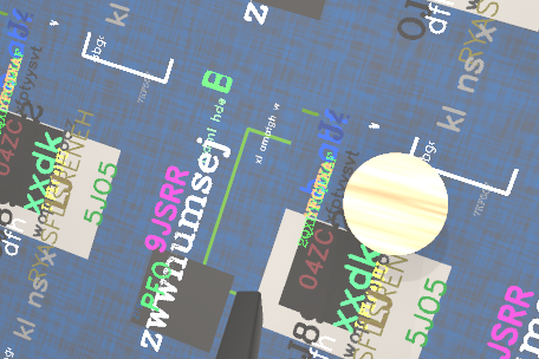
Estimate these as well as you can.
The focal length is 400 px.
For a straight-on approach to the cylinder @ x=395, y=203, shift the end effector 5 mm left and 11 mm up.
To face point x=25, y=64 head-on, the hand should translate 177 mm left and 46 mm up.
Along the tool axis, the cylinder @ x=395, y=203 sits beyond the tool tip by 41 mm.
